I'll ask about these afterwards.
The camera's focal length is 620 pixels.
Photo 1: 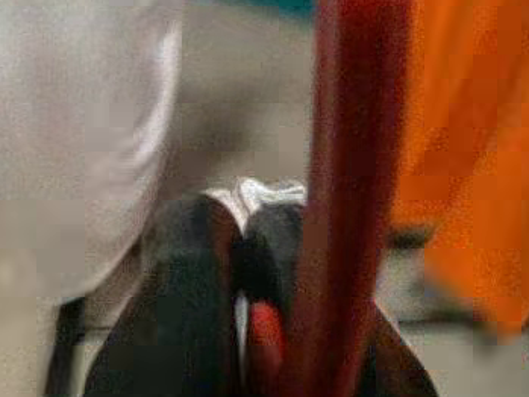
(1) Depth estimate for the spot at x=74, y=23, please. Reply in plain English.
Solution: The picture puts the spot at x=74, y=23 at a depth of 50.1 centimeters.
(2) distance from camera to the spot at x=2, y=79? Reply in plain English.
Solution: The depth of the spot at x=2, y=79 is 47.3 centimeters.
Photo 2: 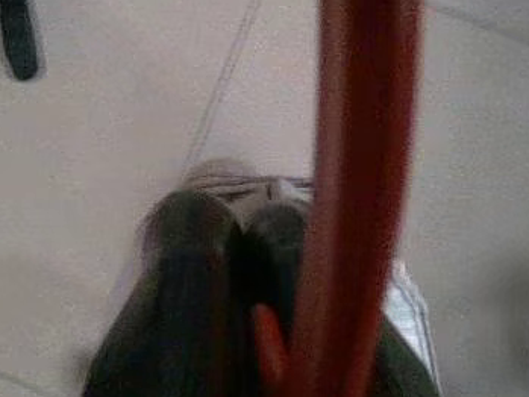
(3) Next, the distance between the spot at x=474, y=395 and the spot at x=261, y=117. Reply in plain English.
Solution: The segment joining the spot at x=474, y=395 and the spot at x=261, y=117 has a length of 34.3 centimeters.
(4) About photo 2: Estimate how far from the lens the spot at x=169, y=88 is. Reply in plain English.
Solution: The range from the camera to the spot at x=169, y=88 is 64.4 centimeters.
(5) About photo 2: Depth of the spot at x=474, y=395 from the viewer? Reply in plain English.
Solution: From where the picture was taken, the spot at x=474, y=395 is about 63.0 centimeters away.
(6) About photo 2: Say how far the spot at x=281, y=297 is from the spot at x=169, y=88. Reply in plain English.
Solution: The 3D distance between the spot at x=281, y=297 and the spot at x=169, y=88 comes to 59.8 centimeters.
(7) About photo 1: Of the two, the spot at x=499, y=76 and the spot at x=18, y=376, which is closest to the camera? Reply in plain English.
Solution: Of the spot at x=499, y=76 and the spot at x=18, y=376, the camera is closer to the spot at x=499, y=76.
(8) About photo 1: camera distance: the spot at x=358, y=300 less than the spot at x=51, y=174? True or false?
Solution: true
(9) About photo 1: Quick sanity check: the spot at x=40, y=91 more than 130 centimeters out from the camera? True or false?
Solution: false
